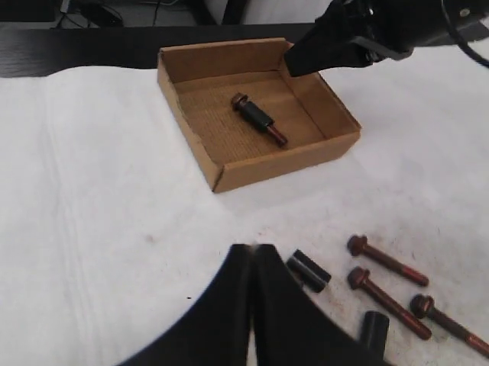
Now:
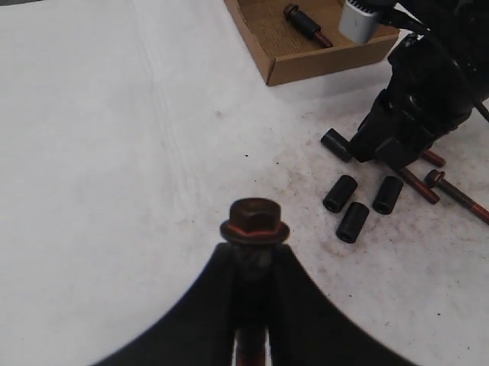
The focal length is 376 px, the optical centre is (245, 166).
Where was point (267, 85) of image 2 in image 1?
[214, 191]
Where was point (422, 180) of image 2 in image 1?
[407, 308]
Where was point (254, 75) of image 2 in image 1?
[196, 180]
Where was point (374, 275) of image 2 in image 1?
out of view
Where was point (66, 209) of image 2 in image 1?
out of view
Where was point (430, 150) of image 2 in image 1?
[409, 266]
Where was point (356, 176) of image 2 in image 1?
[331, 311]
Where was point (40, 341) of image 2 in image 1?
out of view
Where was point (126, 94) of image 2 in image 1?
[19, 220]
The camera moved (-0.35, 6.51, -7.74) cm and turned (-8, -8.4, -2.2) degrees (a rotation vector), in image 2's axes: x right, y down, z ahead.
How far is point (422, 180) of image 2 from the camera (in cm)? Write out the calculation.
Same point in image 1: (407, 308)
Lens distortion: small
Corrected for the turn = (407, 308) rotated by (8, 8.4, 2.2) degrees = (463, 266)
Parallax in y = 266 - 180 = 86 px
Pixels from centre = 266 - 166 = 100 px
Depth = (focal length * move down - pixels from centre * move ahead) / parallax = (376 * 6.51 - 100 * (-7.74)) / 86 = (2447.76 - (-774)) / 86 = 3221.76 / 86 = 37.5 cm
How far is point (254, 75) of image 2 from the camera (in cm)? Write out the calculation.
Same point in image 1: (196, 180)
Lens distortion: small
Corrected for the turn = (196, 180) rotated by (8, 8.4, 2.2) degrees = (252, 127)
Parallax in y = 127 - 75 = 52 px
Pixels from centre = 127 - 166 = -39 px
Depth = (focal length * move down - pixels from centre * move ahead) / parallax = (376 * 6.51 - (-39) * (-7.74)) / 52 = (2447.76 - 301.86) / 52 = 2145.9 / 52 = 41.3 cm
